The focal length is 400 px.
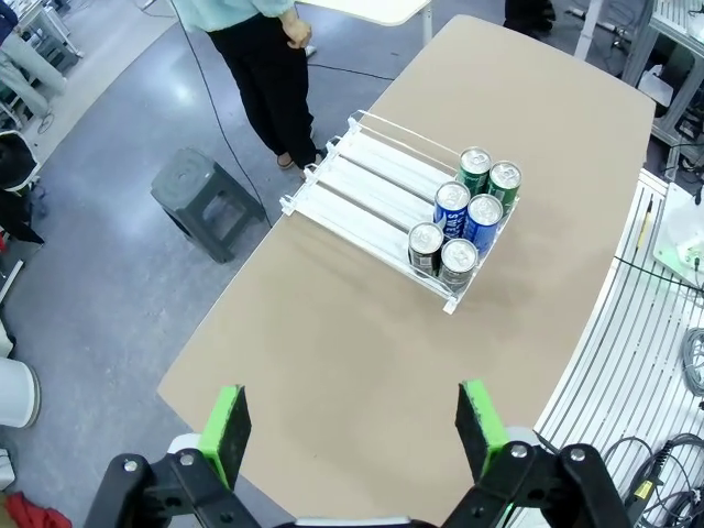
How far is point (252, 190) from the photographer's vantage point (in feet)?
6.227

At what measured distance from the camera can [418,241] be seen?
570 mm

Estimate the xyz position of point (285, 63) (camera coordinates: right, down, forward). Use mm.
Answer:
(-227, -683, 1194)

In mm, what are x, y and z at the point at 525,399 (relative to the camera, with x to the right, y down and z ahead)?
(280, 216, 580)

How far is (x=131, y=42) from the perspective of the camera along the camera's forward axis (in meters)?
2.772

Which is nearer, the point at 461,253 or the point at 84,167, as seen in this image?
the point at 461,253

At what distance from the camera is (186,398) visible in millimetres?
666

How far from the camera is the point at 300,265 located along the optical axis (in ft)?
2.368

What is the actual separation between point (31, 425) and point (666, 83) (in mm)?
3999

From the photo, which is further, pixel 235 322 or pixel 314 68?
pixel 314 68

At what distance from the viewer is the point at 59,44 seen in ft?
9.096

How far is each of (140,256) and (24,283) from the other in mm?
1068

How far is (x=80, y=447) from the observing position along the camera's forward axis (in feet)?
5.017

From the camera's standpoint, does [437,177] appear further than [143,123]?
No

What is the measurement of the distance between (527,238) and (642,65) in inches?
59.55

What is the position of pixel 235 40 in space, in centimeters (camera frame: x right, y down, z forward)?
(-36.2, -70.0, 104.6)

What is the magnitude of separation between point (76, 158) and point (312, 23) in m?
1.928

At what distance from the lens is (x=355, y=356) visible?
2.132ft

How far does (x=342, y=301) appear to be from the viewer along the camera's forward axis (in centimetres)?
68.7

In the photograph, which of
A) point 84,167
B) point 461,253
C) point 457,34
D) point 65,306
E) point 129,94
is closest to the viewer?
point 461,253

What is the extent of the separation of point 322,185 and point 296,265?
174 millimetres

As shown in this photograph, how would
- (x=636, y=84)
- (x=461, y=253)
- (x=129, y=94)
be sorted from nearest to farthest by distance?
(x=461, y=253), (x=636, y=84), (x=129, y=94)

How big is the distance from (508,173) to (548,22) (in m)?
2.308
